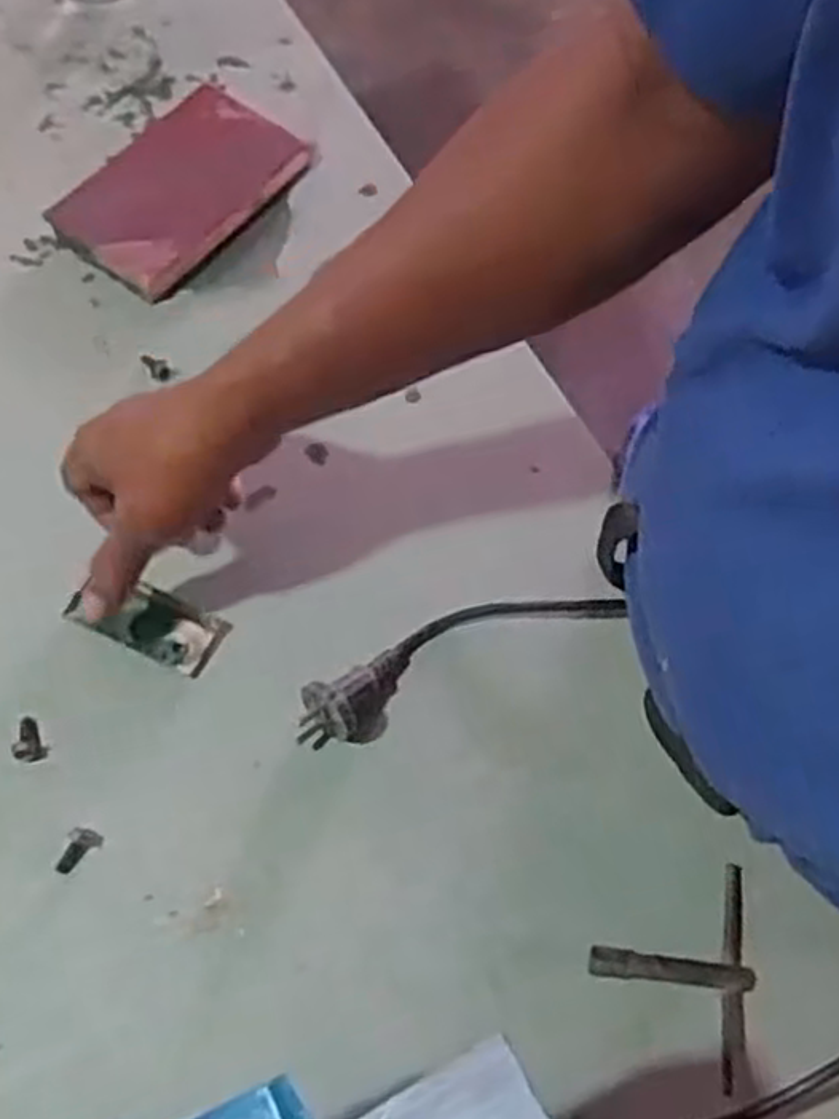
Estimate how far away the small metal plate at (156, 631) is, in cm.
59.4
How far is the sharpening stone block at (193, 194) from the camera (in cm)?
71.2
